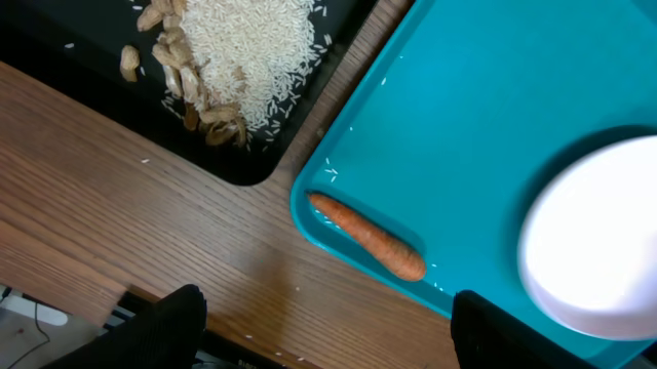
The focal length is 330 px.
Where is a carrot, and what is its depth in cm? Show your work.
Location: (391, 251)
Opposite edges: (325, 196), (422, 277)
Size in the image = √((422 − 325)² + (277 − 196)²) = 126 px
Physical size ≈ 11.4 cm
Distance = focal length × physical size ÷ size in the image = 330 × 11.4 ÷ 126 = 29.9 cm
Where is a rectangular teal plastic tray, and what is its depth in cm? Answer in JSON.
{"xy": [505, 77], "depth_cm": 25.6}
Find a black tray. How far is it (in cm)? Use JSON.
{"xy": [44, 25], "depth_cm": 23.3}
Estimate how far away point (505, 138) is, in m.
0.28
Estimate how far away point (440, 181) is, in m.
0.29
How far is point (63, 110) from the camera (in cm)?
25.7
